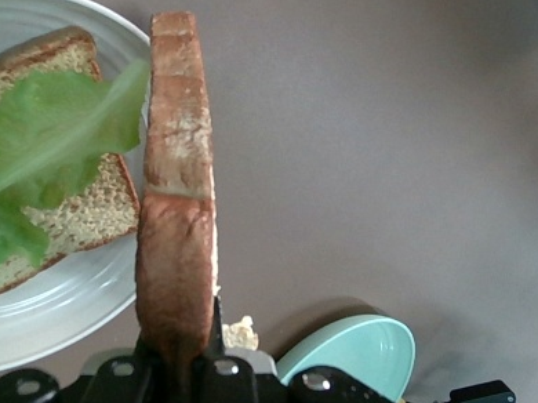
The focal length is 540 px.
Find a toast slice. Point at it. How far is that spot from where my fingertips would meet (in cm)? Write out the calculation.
Where the fingertips would meet: at (184, 326), depth ≈ 16.4 cm
Toast slice: at (175, 271), depth ≈ 11.6 cm
Forward = object depth − fingertip depth = 11.6 − 16.4 = -4.8 cm
Right of the fingertips ≈ 0.1 cm
Down from the fingertips ≈ -3.0 cm
Total distance = √(forward² + right² + down²) = √((-4.8)² + 0.1² + (-3.0)²) = 5.7 cm
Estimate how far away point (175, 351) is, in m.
0.118
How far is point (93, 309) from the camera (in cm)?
30.2
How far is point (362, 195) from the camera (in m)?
0.417
